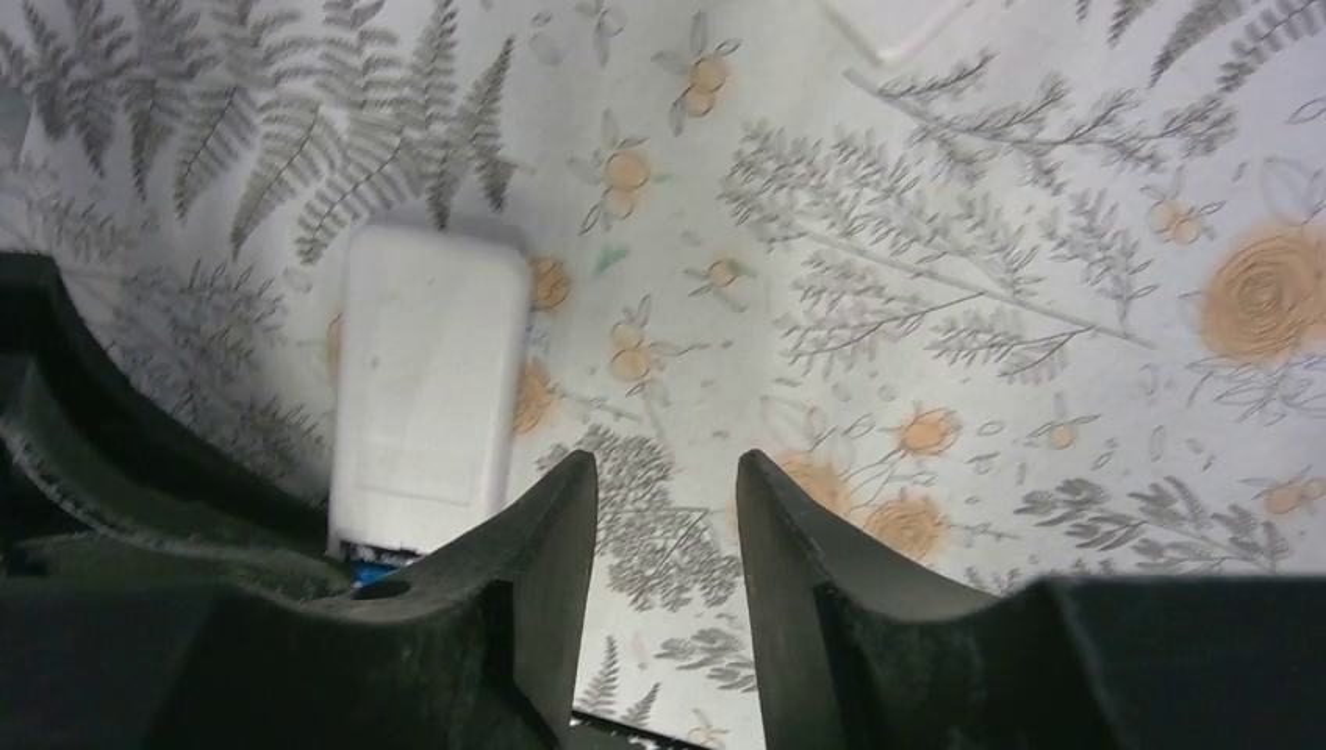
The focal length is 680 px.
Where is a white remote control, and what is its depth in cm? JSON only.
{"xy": [435, 313], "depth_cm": 19.9}
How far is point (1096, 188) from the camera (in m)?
0.210
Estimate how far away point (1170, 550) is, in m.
0.248
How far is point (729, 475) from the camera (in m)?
0.236
